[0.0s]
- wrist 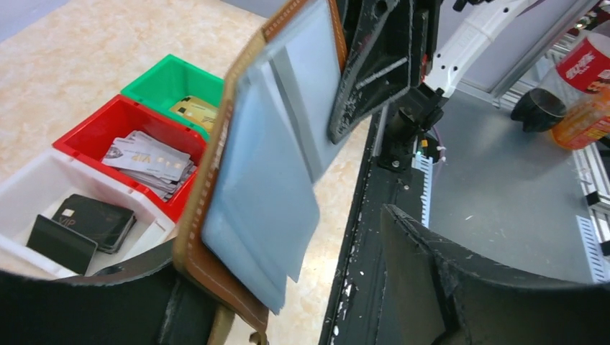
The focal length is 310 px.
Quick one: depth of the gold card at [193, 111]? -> Approximately 55.9 centimeters.
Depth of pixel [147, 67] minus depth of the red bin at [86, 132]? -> Approximately 18.5 centimeters.
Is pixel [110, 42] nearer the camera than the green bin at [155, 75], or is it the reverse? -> the green bin at [155, 75]
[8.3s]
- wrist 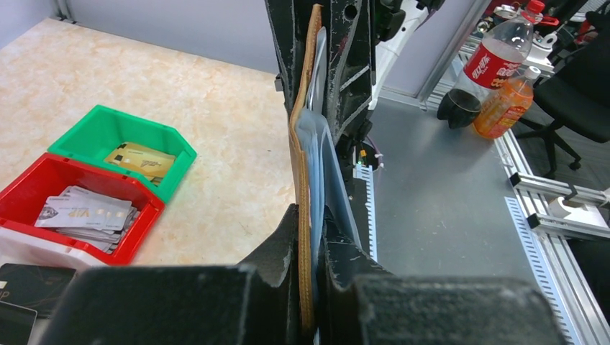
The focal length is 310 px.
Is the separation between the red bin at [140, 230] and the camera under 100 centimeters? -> yes
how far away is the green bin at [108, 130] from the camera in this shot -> 55.3 centimeters from the camera.
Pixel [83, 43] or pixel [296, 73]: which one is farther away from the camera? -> Pixel [83, 43] is further away.
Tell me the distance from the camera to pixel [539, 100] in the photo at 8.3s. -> Roughly 208.1 centimeters from the viewpoint.
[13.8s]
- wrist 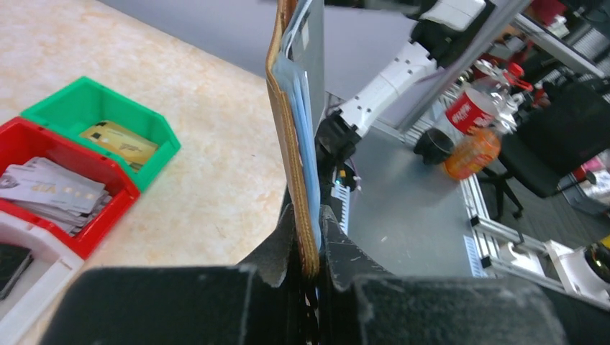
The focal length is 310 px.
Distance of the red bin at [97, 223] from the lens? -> Approximately 41.2 centimeters.
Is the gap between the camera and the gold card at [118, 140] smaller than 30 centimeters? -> no
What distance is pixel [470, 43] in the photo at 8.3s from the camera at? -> I'd estimate 111.9 centimeters.
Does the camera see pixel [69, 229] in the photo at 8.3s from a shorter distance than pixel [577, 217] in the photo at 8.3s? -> yes
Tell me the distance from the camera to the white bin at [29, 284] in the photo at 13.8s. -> About 37.5 centimeters.
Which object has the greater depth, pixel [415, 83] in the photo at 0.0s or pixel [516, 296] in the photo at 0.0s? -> Pixel [415, 83] in the photo at 0.0s.
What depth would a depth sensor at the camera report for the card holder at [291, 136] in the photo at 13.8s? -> Around 9.9 centimeters.
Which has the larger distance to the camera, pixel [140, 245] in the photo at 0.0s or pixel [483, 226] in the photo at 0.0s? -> It's pixel [483, 226] in the photo at 0.0s.
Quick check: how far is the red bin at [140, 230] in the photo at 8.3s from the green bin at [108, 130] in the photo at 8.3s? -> That's roughly 21.7 centimeters.
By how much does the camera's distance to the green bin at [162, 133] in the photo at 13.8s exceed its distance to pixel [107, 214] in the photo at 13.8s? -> I'd say 11.2 centimeters.
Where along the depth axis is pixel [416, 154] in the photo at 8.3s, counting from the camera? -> I'd estimate 77.0 centimeters.
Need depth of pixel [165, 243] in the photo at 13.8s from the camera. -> Maybe 47.9 centimeters.
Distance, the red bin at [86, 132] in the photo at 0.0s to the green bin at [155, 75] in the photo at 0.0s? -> That's roughly 14.5 centimeters.
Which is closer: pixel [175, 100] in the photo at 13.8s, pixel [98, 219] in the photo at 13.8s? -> Pixel [98, 219] in the photo at 13.8s, by the look of it.
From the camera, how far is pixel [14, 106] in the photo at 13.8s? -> Approximately 50.5 centimeters.
